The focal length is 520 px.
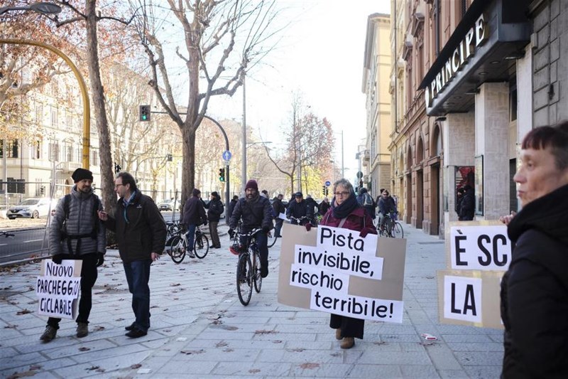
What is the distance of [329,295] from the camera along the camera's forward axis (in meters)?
5.52

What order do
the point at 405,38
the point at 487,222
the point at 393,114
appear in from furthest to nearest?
the point at 393,114 → the point at 405,38 → the point at 487,222

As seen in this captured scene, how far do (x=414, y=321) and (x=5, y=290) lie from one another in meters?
7.01

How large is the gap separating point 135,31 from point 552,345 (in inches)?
817

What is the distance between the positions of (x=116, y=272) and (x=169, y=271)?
45.2 inches

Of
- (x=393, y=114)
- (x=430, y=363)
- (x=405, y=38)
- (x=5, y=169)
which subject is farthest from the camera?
(x=5, y=169)

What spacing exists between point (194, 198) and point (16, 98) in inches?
908

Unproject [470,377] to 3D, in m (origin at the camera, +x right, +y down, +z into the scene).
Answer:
(1.58, 1.60, 4.38)

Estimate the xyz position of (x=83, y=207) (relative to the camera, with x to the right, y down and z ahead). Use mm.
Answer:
(-2362, 217, 6086)

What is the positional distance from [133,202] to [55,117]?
57442 millimetres

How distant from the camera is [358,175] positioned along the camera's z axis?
35469 mm

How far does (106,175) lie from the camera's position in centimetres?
1609

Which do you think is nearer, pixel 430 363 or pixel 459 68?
pixel 430 363

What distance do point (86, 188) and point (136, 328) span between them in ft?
5.73

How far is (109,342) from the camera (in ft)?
18.7

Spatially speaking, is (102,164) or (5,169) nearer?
(102,164)

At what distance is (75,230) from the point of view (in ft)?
19.7

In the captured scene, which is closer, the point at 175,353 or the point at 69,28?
the point at 175,353

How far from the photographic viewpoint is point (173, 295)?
28.3 feet

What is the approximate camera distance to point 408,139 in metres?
28.4

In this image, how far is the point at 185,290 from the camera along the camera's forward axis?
912cm

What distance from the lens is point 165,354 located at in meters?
5.19

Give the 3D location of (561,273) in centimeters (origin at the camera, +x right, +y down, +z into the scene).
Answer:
(83, 25, 154)
